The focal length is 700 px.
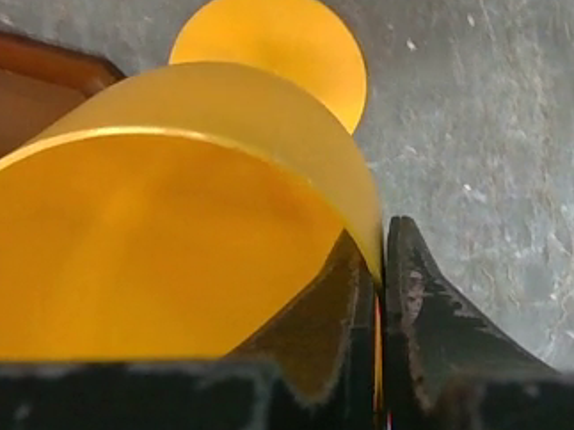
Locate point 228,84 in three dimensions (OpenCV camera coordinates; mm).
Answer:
(-11, -25, 132)

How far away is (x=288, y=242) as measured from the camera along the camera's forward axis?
0.587ft

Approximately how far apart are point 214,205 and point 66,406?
14.3 cm

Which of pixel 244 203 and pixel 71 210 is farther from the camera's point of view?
pixel 244 203

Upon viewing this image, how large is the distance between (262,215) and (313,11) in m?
0.106

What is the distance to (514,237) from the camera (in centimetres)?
28.7

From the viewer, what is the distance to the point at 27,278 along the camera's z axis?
14.9 cm

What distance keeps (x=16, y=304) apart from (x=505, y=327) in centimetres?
22.1

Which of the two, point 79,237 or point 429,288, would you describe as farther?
point 79,237

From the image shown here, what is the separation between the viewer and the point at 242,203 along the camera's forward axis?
7.02 inches

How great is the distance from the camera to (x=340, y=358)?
0.076 meters

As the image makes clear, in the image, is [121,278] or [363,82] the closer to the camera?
[121,278]

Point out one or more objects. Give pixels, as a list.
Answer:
- orange wine glass (151, 222)

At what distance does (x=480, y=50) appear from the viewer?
25.7 cm

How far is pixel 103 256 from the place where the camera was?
16.7 centimetres

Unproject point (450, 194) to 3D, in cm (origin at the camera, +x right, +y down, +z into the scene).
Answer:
(6.9, -0.8, 28.9)

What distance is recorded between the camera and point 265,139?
113 mm

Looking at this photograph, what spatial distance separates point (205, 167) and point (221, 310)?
35 millimetres
